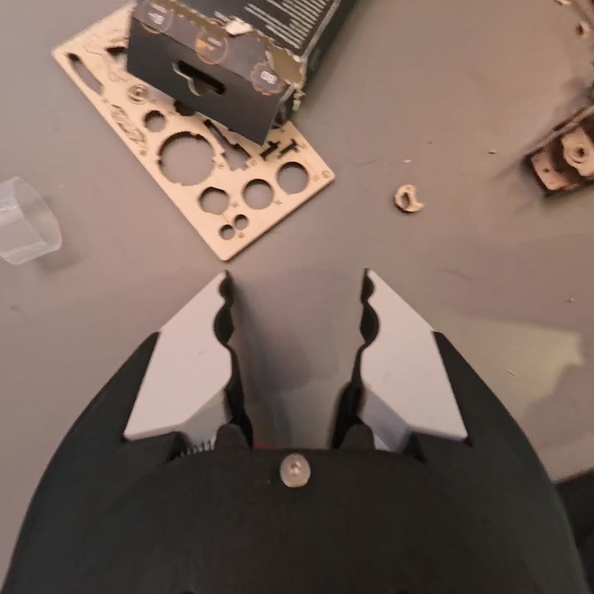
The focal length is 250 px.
Find the distance between pixel (518, 412) and the camera.

about 157 mm

what is distance of pixel (309, 475) to the camera

about 49 mm

Which is nearer to us in this shot, pixel (17, 65) or pixel (466, 41)?

pixel (17, 65)

